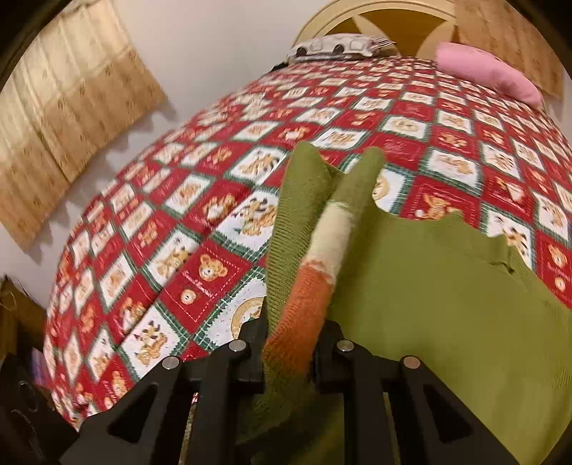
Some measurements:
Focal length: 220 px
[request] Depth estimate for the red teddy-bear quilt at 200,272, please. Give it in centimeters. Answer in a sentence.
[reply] Relative to the camera, the red teddy-bear quilt at 200,272 sits at a depth of 22.4 centimeters.
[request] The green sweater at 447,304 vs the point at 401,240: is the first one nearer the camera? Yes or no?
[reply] yes
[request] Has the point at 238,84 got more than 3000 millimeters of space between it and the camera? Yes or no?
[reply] no
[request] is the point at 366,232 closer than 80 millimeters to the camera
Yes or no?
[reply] no
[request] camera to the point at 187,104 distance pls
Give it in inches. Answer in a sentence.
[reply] The camera sees the point at 187,104 at a depth of 50.2 inches.
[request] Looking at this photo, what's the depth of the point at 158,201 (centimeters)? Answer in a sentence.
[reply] The point at 158,201 has a depth from the camera of 35.4 centimeters.
